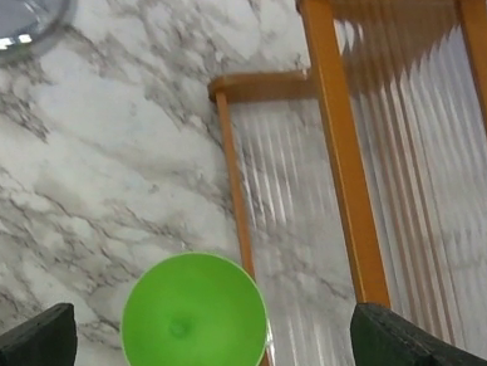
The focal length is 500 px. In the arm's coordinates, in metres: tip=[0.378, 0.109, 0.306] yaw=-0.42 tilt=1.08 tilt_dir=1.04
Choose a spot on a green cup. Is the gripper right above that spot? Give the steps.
Green cup: pixel (193, 326)
Where the gripper would land: (154, 334)
Offset right in the picture ≈ 0.023 m
Offset up in the picture ≈ 0.004 m
Picture right, in the arm's axes = (cos(yaw), sin(yaw)) = (cos(-0.42), sin(-0.42)) = (0.913, -0.408)
Picture up, in the arm's axes = (-sin(yaw), cos(yaw)) = (0.408, 0.913)
Move = offset right * picture right + offset up * picture up = 0.023 * (0.913, -0.408) + 0.004 * (0.408, 0.913) = (0.023, -0.006) m
Target = tip + move = (0.378, 0.109) + (0.023, -0.006) = (0.401, 0.103) m
Distance to move = sqrt(0.023^2 + (-0.006)^2) = 0.024 m
Lined up (within 0.02 m)? 0.024 >= 0.02, so no
